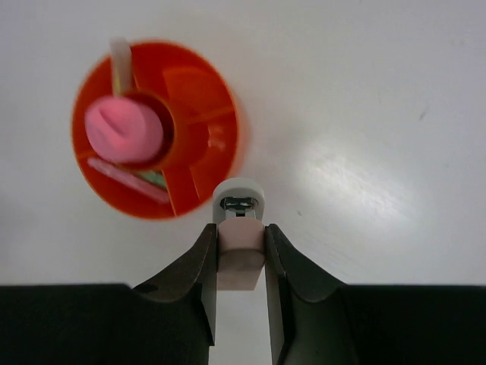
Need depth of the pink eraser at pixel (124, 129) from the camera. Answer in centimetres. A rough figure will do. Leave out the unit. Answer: 18
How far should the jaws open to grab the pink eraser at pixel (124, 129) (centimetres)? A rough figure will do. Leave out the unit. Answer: 5
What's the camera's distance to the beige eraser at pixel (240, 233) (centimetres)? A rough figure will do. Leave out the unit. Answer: 13
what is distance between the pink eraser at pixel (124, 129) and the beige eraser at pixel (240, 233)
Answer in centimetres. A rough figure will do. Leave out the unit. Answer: 11
